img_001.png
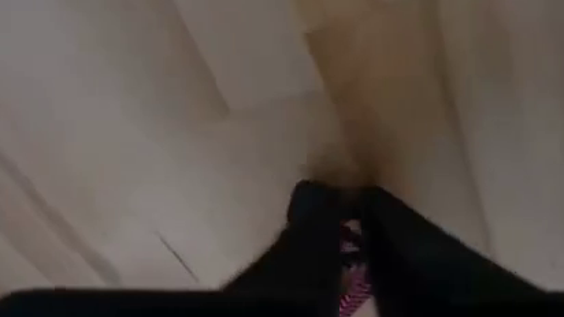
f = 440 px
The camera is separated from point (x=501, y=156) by 3.4 in.
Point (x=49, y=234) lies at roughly 4.9 in from the camera.
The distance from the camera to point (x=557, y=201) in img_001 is 3.5 in.
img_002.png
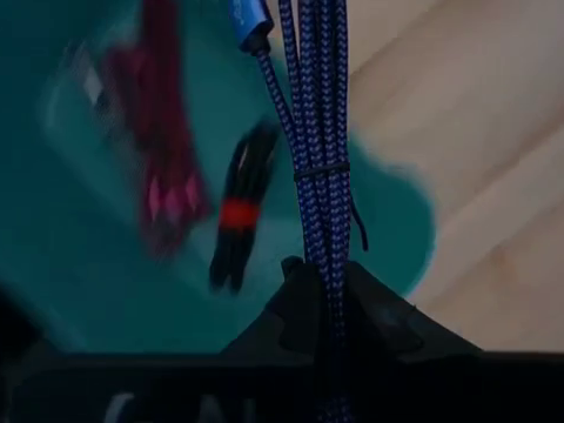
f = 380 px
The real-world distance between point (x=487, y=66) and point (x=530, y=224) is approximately 5.3 in.
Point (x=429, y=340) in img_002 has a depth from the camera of 2.4 in.
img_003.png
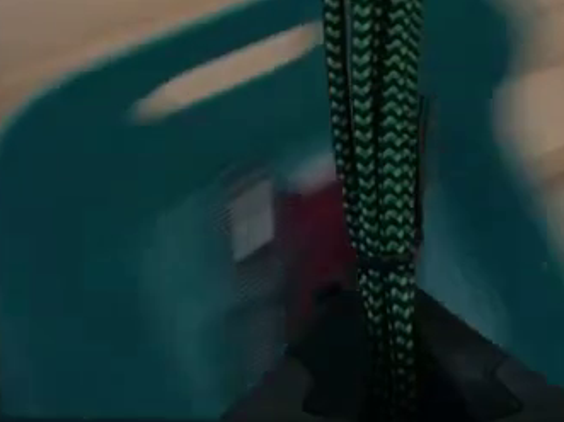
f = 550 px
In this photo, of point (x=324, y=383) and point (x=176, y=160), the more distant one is point (x=176, y=160).
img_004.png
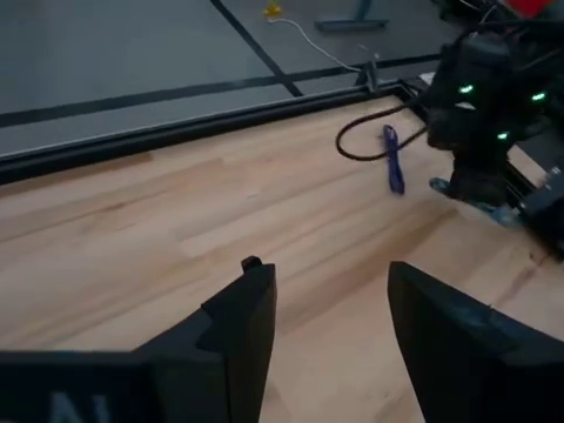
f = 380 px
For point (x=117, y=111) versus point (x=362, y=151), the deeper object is point (x=117, y=111).
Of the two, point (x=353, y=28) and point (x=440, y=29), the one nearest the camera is point (x=353, y=28).
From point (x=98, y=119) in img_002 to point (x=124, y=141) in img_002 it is 1.0 in.
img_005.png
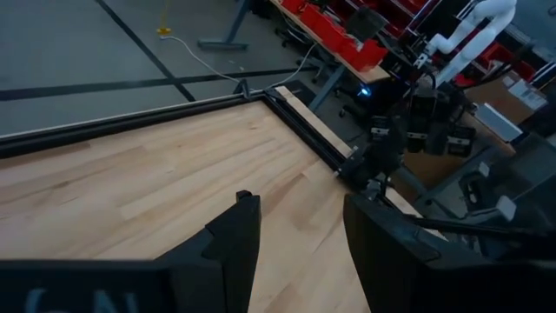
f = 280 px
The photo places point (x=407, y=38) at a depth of 158.2 in.
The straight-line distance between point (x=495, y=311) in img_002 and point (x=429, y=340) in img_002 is 12.3 in.
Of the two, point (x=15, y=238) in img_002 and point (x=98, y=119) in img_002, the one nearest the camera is point (x=15, y=238) in img_002.
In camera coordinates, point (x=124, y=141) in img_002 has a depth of 11.5 in.
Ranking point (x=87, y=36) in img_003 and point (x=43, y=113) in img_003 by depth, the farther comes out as point (x=87, y=36) in img_003.
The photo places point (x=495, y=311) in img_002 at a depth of 12.7 in.
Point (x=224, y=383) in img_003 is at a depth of 10.2 in.
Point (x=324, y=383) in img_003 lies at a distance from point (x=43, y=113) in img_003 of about 5.2 in.
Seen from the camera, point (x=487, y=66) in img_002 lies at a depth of 11.5 in.
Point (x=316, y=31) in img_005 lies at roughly 86.3 in from the camera.
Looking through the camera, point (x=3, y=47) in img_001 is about 3.7 in away.
